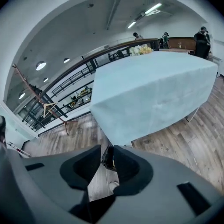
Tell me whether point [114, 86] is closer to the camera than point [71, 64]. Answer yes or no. Yes.
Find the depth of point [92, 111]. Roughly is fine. 18 centimetres.
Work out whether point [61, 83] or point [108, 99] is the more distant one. Point [61, 83].
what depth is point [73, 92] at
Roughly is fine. 123 centimetres.
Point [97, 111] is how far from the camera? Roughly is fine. 19 centimetres.
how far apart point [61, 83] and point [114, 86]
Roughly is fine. 820 centimetres.
